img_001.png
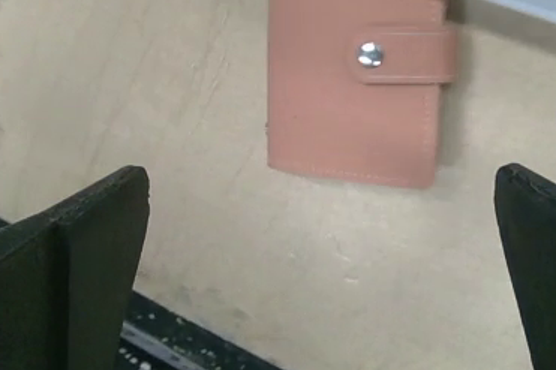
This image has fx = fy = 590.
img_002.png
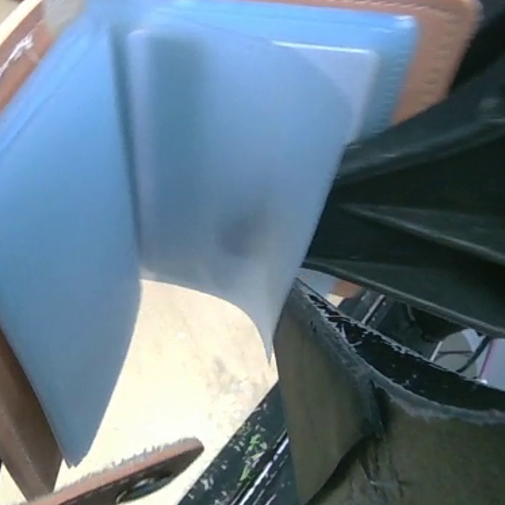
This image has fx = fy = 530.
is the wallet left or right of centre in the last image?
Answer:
left
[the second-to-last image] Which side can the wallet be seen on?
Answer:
right
